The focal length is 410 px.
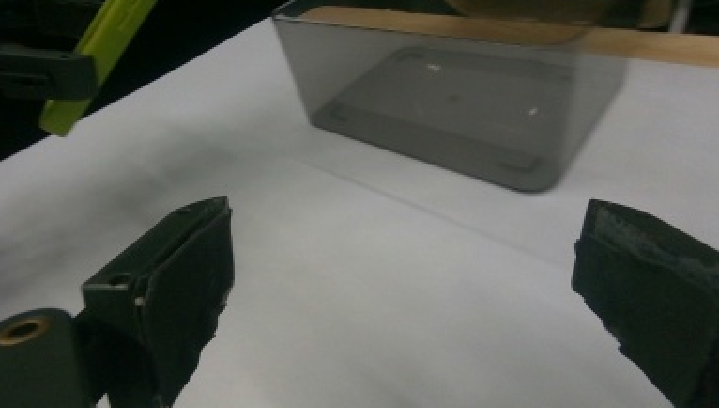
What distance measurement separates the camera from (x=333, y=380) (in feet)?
0.652

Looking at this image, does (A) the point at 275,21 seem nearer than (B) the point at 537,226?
No

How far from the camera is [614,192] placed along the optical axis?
0.796 ft

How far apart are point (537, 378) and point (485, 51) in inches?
6.30

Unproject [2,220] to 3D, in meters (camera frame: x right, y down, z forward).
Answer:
(-0.322, 0.015, 0.368)

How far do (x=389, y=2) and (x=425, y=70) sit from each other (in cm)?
20.3

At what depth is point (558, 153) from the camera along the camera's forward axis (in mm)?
237

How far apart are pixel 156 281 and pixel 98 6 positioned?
273 millimetres

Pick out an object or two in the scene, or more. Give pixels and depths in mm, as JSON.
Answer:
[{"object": "bin", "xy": [453, 93], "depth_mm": 241}]

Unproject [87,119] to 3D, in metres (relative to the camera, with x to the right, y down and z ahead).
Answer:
(-0.333, -0.104, 0.496)

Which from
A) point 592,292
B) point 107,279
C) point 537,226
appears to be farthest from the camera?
point 537,226

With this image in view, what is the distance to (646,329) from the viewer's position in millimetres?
71

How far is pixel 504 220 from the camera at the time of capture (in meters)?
0.247

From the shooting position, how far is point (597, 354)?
181mm

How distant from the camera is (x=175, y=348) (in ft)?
0.227

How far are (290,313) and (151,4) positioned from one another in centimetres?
17.5

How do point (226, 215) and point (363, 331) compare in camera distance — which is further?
point (363, 331)

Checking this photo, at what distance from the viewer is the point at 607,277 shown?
0.080m
